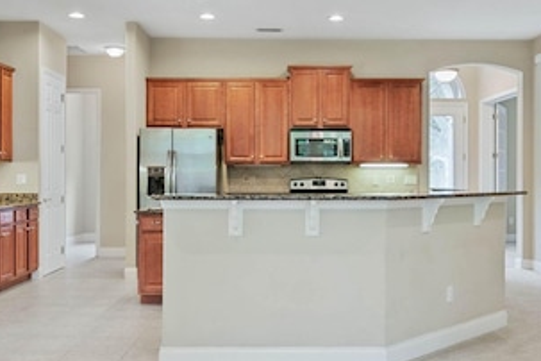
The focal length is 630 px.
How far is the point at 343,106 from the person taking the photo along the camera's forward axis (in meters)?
7.67

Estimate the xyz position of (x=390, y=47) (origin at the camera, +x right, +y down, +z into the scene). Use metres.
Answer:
(1.52, -1.69, 8.01)

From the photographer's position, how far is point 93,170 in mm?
10432

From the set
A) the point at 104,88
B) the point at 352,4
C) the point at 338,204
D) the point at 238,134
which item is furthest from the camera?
the point at 104,88

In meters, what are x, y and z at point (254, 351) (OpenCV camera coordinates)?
(-0.10, 1.05, 3.90)

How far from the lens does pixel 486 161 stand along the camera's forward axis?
10.4 meters

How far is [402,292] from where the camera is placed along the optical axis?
4.03m

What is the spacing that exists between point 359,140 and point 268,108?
118cm

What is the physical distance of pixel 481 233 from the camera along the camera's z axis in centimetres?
473

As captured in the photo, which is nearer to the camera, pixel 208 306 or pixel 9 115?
pixel 208 306

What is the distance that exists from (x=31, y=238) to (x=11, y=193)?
1.92 feet

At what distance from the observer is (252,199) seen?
150 inches

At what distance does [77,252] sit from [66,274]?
2.02 m

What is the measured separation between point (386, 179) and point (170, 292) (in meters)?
4.70

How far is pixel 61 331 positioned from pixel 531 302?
166 inches

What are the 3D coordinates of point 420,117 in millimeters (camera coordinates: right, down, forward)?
(1853, -786, 7807)

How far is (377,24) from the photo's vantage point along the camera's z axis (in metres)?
7.16

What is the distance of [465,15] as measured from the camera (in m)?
6.78

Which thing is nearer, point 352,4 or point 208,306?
point 208,306

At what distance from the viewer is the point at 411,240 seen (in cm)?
409

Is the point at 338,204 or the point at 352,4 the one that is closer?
the point at 338,204

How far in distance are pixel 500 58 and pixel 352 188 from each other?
8.28 ft

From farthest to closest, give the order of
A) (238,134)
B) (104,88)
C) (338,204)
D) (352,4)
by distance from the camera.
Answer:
1. (104,88)
2. (238,134)
3. (352,4)
4. (338,204)
